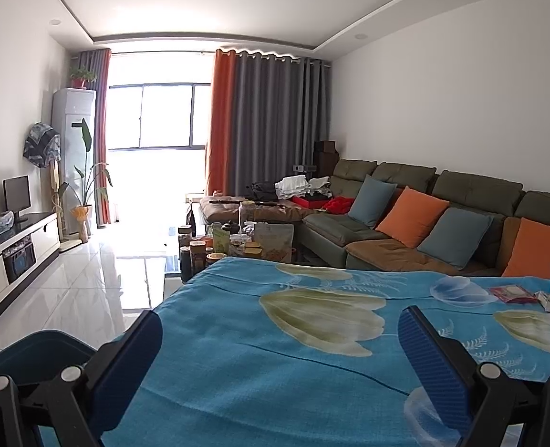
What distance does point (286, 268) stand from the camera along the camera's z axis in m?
0.467

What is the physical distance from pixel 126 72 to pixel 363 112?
3.068 meters

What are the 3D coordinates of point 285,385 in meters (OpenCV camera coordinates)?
(0.008, 0.131, 0.214)

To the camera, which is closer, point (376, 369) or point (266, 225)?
point (376, 369)

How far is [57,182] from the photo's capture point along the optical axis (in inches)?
93.98

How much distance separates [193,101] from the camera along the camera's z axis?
139.81 inches

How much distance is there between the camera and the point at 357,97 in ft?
10.278

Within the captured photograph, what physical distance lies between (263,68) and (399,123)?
1.946m

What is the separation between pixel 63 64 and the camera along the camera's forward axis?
2494mm

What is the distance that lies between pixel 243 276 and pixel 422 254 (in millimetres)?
1437

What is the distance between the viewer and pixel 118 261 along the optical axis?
2.279 metres

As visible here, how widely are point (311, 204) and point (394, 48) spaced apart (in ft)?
5.978

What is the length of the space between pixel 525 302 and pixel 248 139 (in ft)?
11.662

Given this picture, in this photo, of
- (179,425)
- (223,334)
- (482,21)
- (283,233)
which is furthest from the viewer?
(482,21)

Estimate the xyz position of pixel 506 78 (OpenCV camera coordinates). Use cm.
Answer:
(151.8, -96.3, 130.4)

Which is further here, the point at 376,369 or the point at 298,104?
the point at 298,104

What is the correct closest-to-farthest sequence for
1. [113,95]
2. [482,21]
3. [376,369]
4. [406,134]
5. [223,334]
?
[376,369], [223,334], [482,21], [406,134], [113,95]

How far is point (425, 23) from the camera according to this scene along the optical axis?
191.9cm

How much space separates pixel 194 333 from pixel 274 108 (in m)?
3.689

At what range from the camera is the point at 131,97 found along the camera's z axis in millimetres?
3312

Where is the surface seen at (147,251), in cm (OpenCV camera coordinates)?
(-120.3, 25.7, 258.0)

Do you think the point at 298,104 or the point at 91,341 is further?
the point at 298,104

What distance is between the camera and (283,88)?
11.706 ft
